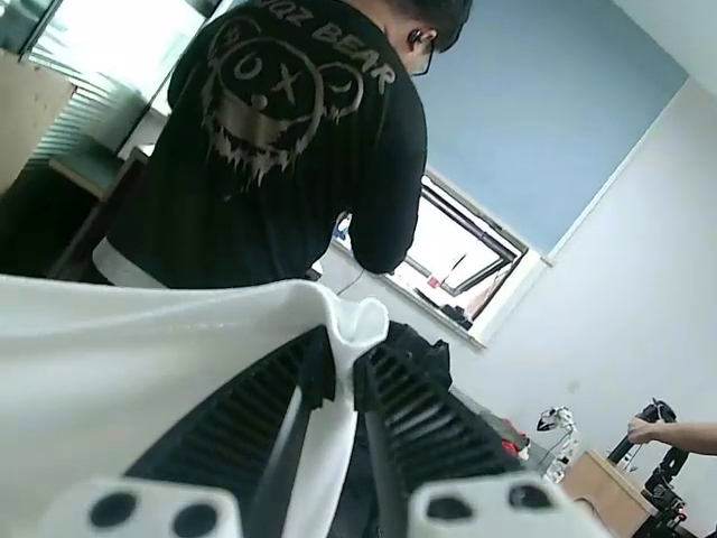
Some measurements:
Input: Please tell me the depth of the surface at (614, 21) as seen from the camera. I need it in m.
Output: Approximately 2.49 metres
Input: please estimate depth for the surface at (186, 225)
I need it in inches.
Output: Approximately 31 inches
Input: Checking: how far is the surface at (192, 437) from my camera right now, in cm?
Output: Approximately 9 centimetres
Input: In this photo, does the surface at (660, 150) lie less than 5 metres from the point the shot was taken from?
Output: Yes
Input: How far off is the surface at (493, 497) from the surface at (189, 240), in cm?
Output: Approximately 78 centimetres
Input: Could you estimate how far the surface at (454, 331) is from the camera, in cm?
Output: Approximately 271 centimetres
